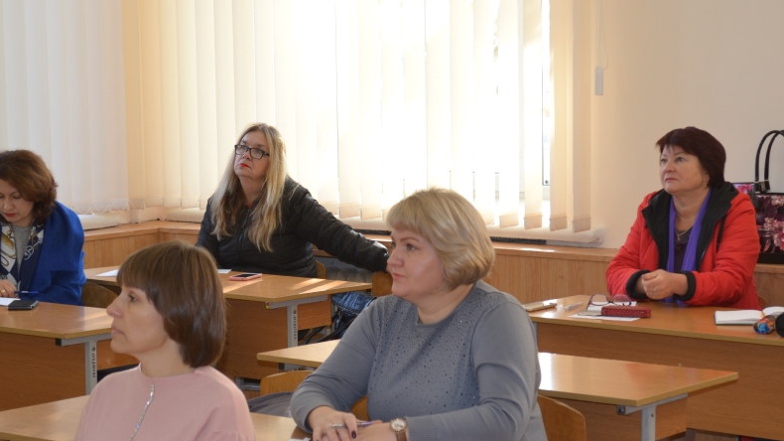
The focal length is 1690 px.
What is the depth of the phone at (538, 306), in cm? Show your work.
Edge pixels: (524, 308), (557, 302)
True span across the view ≈ 10.5 cm
Span in the image = √((557 - 524)² + (308 - 302)²) = 34 px
Distance from the camera = focal length · true span / span in the image = 1690 · 10.5 / 34 = 521.9 cm
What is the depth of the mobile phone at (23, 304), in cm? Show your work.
Edge pixels: (8, 304), (38, 304)
True span across the view ≈ 10.0 cm
Span in the image = 38 - 8 = 30 px
Distance from the camera = focal length · true span / span in the image = 1690 · 10.0 / 30 = 563.3 cm
